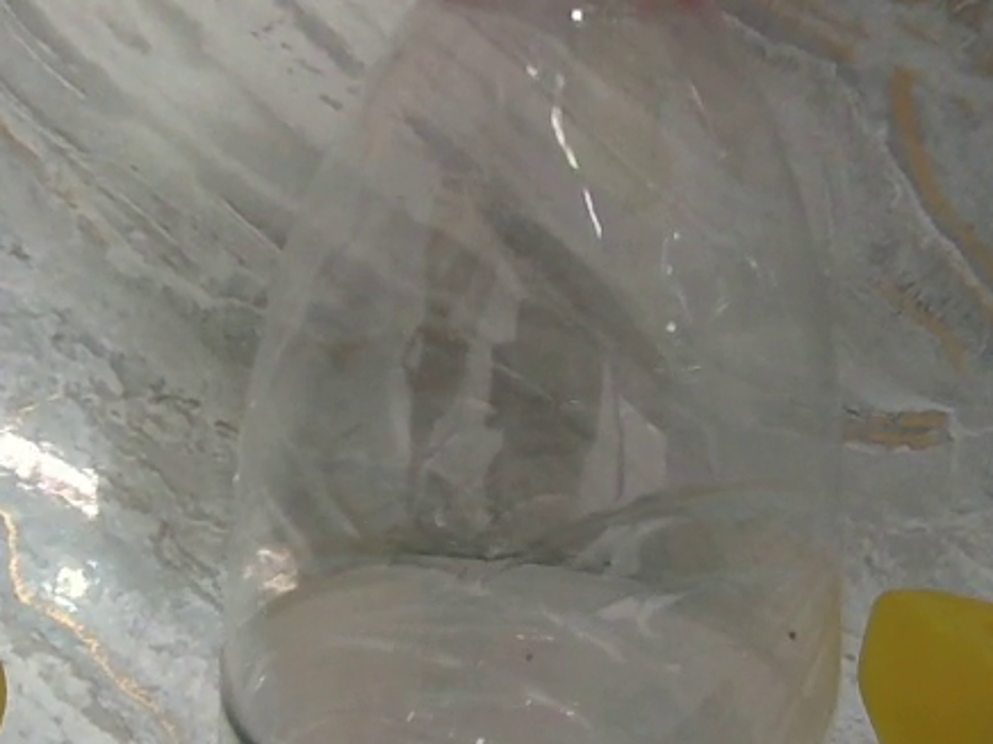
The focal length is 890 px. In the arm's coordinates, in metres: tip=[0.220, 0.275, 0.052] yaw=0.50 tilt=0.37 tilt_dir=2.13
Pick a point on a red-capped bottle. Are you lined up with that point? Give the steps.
Red-capped bottle: pixel (427, 447)
Spot straight below the gripper: (432, 642)
Offset right in the image ~ -0.001 m
Offset up in the image ~ 0.014 m
Image right, in the arm's axes = (cos(yaw), sin(yaw)) = (cos(0.50), sin(0.50)) = (0.878, 0.479)
Image up, in the arm's axes = (-sin(yaw), cos(yaw)) = (-0.479, 0.878)
Move = offset right * image right + offset up * image up = -0.001 * (0.878, 0.479) + 0.014 * (-0.479, 0.878) = (-0.008, 0.012) m
Goal = tip + move = (0.220, 0.275) + (-0.008, 0.012) = (0.212, 0.287) m
Length of the move = sqrt((-0.008)**2 + 0.012**2) = 0.014 m
Lined up (within 0.02 m)? 0.014 < 0.02, so yes
